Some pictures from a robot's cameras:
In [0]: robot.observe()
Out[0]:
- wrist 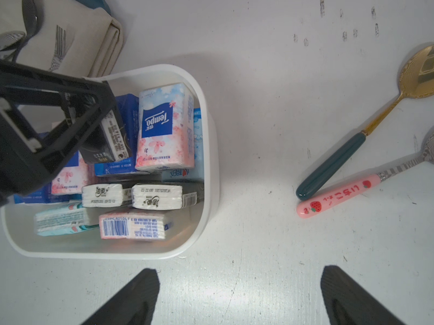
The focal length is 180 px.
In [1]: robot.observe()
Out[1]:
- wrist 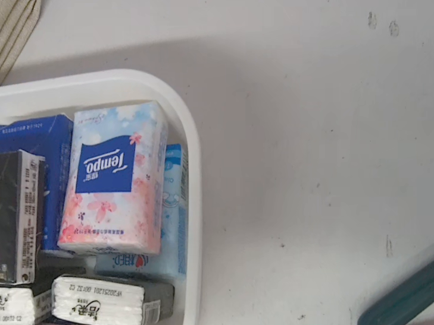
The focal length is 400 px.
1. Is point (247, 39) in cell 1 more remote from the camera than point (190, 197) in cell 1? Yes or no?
yes
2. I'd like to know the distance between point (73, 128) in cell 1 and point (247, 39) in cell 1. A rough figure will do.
13 centimetres
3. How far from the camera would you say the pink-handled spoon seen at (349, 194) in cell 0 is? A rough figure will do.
17 centimetres
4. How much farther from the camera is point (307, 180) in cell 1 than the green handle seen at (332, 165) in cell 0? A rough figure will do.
8 centimetres
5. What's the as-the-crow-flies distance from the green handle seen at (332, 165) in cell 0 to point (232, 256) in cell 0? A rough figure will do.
14 centimetres
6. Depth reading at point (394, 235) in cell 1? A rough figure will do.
24 centimetres
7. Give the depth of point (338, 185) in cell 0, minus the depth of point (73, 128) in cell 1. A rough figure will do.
-3 centimetres
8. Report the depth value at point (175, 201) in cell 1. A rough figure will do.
22 centimetres
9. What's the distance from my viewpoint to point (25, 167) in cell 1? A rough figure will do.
20 centimetres
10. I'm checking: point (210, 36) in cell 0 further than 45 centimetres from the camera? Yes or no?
no
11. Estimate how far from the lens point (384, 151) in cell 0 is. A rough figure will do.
18 centimetres
